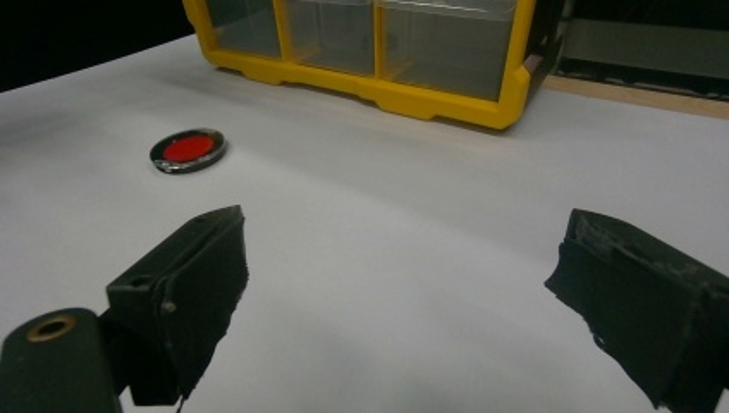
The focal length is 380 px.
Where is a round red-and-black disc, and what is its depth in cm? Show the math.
Pixel: (188, 150)
Edge pixels: (154, 163), (224, 139)
Apparent size = sqrt((224 - 154)^2 + (163 - 139)^2) = 74 px
Actual size: about 5.8 cm
Distance from the camera = focal length * actual size / apparent size = 380 * 5.8 / 74 = 29.8 cm
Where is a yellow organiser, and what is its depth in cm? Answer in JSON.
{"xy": [449, 59], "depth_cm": 31.4}
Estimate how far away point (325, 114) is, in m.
0.37
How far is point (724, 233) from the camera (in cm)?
21.8
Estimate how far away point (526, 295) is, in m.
0.19
